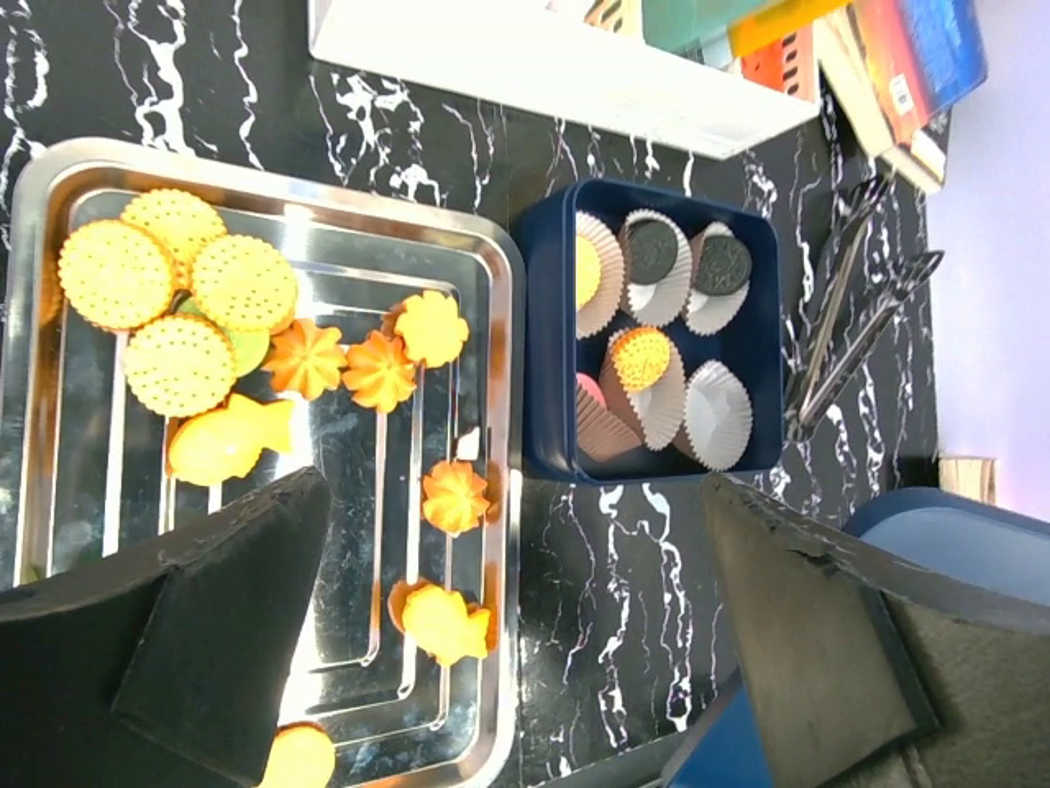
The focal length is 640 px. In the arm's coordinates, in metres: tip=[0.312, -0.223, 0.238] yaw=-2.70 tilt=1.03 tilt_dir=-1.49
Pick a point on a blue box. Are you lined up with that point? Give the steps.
Blue box: at (648, 460)
Spot straight below the gripper: (306, 456)
Error right in the picture: about 0.230 m
Error up in the picture: about -0.003 m
Picture right, in the arm's axes = (cos(yaw), sin(yaw)) = (cos(-2.70), sin(-2.70)) = (-0.904, -0.427)
Picture up, in the arm's axes = (-sin(yaw), cos(yaw)) = (0.427, -0.904)
Move = error right * picture right + error up * picture up = 0.230 * (-0.904, -0.427) + (-0.003) * (0.427, -0.904) = (-0.209, -0.095) m
New position = tip + move = (0.312, -0.223) + (-0.209, -0.095) = (0.103, -0.318) m
Distance to move = sqrt((-0.209)^2 + (-0.095)^2) = 0.230 m
Lined up (within 0.02 m)? 0.230 >= 0.02, so no
